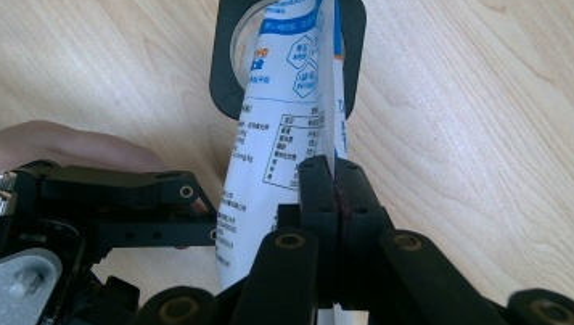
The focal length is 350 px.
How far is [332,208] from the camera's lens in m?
0.080

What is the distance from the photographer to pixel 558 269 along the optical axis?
263mm

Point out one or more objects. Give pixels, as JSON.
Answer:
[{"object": "black ring", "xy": [224, 69]}]

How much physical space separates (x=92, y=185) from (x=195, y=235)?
0.043m

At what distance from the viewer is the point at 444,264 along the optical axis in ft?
0.212

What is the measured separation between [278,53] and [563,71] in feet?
0.771

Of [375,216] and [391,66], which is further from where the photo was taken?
[391,66]

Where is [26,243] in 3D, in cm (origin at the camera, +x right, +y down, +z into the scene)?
(-8.7, 2.7, 11.8)

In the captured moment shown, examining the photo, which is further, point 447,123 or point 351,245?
point 447,123

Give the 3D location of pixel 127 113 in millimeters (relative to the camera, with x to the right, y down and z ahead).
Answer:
(-115, -36, 259)

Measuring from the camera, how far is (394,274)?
0.210 feet

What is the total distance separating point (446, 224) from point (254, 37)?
0.195 metres

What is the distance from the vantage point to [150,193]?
13.5 cm

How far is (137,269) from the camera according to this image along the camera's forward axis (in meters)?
0.265

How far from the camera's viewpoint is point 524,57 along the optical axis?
25.4cm

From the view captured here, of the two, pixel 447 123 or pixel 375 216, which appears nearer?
pixel 375 216

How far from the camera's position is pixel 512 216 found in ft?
0.856

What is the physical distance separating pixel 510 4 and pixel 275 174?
0.770ft
